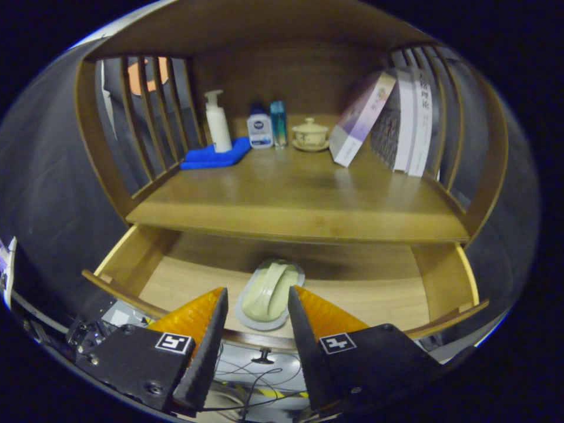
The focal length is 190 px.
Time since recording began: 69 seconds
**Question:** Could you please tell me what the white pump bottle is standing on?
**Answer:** A folded blue cloth

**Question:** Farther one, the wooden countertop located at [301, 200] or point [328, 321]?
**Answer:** wooden countertop located at [301, 200]

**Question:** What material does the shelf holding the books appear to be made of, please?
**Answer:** Wood

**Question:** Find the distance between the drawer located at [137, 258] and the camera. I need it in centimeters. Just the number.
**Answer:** 23.9

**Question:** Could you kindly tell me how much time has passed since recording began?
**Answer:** 69 seconds

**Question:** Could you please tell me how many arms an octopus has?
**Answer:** Eight

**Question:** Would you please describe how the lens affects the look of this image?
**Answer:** The image has a wide, fisheye-like distortion with dark, rounded edges.

